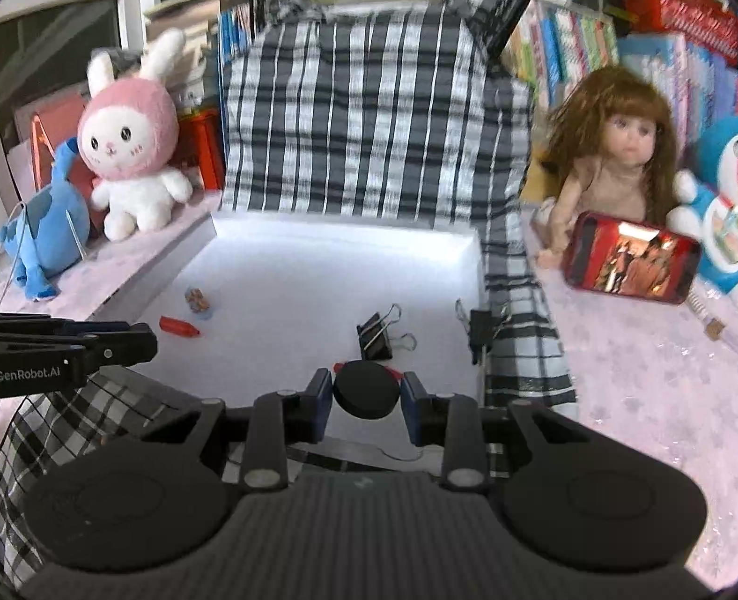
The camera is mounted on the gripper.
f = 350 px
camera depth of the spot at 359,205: 0.414 meters.
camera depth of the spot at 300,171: 0.419 meters.
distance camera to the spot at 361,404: 0.122 meters.
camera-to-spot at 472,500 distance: 0.050 meters.
